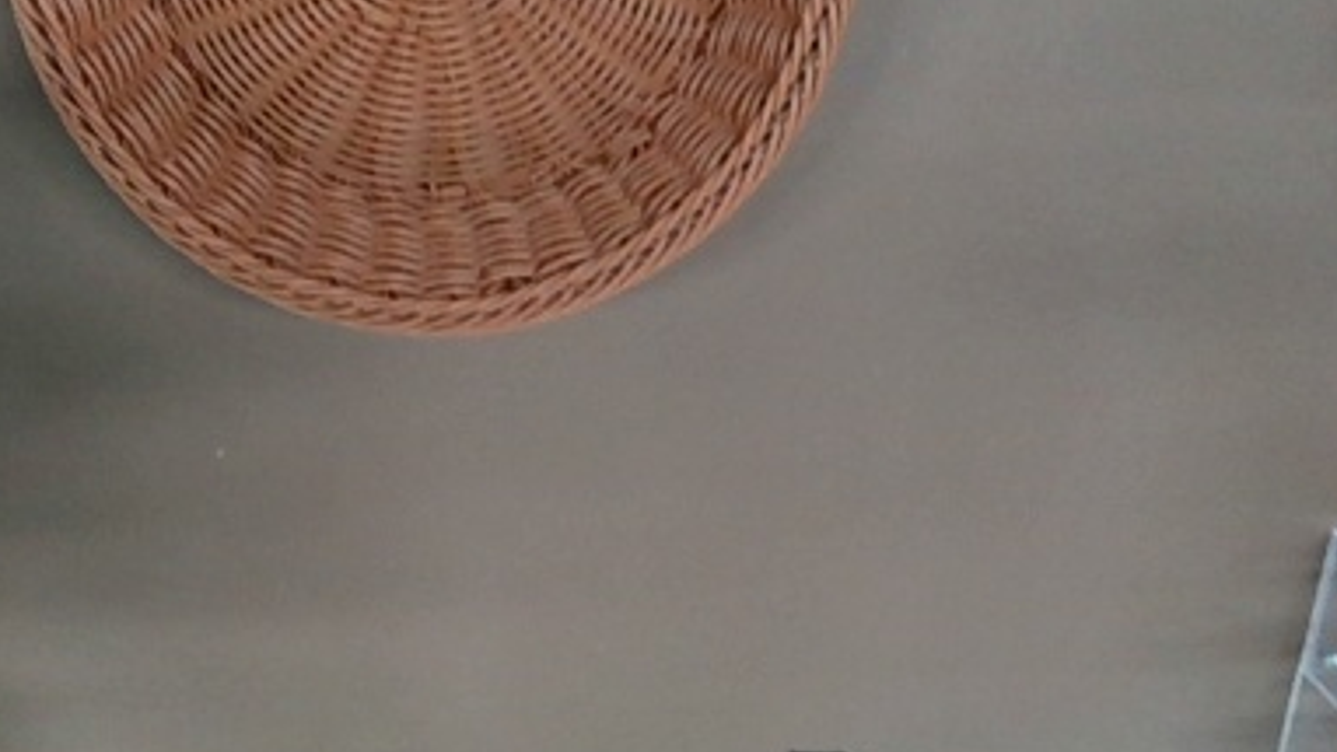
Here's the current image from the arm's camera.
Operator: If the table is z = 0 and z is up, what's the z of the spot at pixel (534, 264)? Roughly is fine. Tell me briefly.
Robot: The spot at pixel (534, 264) is 45 millimeters above the table.
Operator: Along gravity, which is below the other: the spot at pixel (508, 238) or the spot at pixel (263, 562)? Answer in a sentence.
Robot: Of the spot at pixel (508, 238) and the spot at pixel (263, 562), the spot at pixel (263, 562) is lower.
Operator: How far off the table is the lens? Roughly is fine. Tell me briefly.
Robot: The camera is 530 millimeters above the table.
